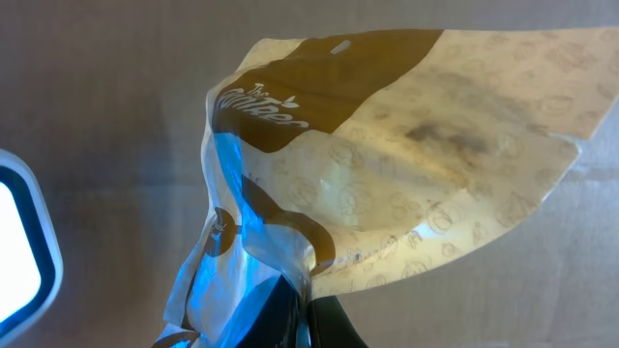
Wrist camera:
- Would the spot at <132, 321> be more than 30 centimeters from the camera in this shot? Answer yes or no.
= No.
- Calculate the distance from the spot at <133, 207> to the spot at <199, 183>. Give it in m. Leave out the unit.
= 0.046
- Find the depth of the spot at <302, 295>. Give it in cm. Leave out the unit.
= 7.6
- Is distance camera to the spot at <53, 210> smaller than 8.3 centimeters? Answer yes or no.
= No.
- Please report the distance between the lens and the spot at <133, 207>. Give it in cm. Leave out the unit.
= 20.6
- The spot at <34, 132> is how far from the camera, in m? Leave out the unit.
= 0.196
